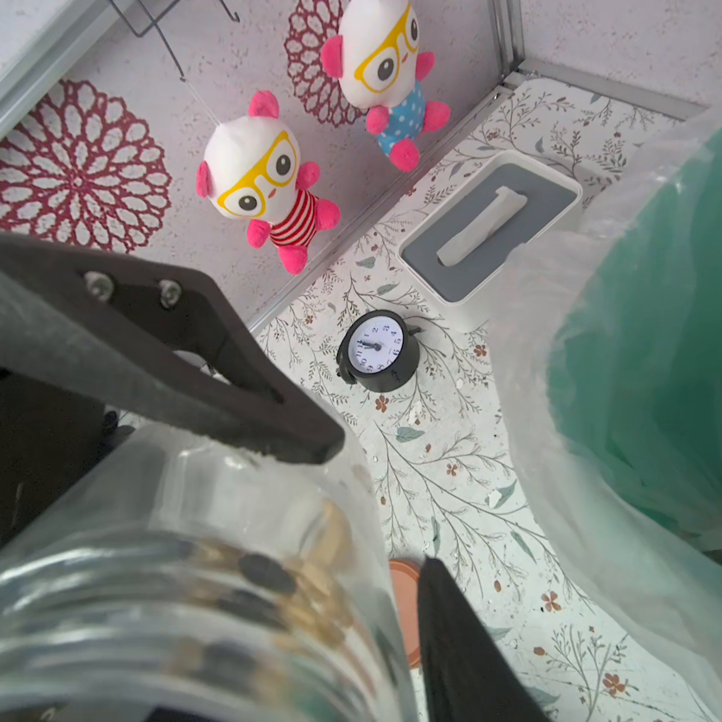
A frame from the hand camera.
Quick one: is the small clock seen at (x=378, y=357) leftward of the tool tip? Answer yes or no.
no
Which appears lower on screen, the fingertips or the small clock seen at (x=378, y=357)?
the fingertips
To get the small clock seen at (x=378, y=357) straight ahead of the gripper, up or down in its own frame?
down
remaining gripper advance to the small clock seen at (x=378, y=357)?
14.2 inches
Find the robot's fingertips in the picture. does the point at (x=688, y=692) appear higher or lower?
lower
